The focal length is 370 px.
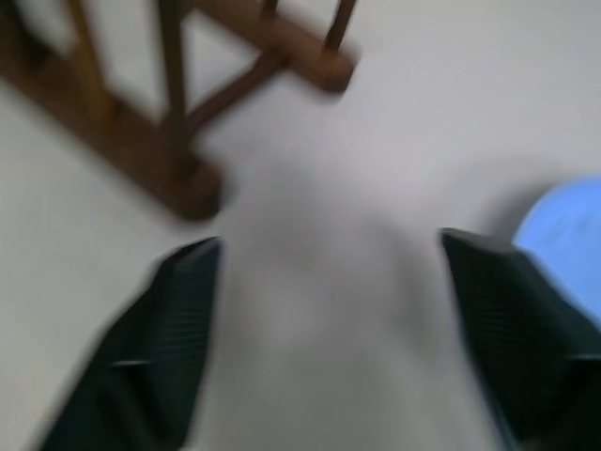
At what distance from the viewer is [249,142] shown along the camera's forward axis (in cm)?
15.6

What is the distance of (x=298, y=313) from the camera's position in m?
0.121

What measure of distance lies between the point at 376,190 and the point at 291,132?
4.5 cm

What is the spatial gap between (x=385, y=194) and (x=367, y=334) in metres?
0.059

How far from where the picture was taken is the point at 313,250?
0.135m

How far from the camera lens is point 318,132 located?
16.8 centimetres

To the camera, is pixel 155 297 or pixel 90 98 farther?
pixel 90 98

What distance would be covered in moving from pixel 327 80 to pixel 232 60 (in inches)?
1.94

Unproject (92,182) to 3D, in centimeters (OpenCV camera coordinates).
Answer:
(-7.5, -1.6, 13.6)

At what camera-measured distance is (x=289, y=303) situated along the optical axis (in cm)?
12.2

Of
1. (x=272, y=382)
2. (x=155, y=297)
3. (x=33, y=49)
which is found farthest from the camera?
(x=33, y=49)

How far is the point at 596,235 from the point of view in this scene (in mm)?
154

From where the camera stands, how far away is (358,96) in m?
0.187

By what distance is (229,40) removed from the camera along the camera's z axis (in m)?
0.193

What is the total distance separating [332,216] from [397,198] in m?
0.030

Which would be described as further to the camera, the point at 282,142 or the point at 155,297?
the point at 282,142

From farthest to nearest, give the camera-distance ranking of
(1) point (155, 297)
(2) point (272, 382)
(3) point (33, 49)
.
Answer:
(3) point (33, 49) → (2) point (272, 382) → (1) point (155, 297)

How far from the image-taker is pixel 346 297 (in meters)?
0.128

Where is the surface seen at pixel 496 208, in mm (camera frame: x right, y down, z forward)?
(87, -7, 159)

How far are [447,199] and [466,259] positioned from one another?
73 mm

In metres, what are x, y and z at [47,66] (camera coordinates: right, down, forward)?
(-0.099, -0.064, 0.146)

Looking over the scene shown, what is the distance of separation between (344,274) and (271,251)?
0.027 meters
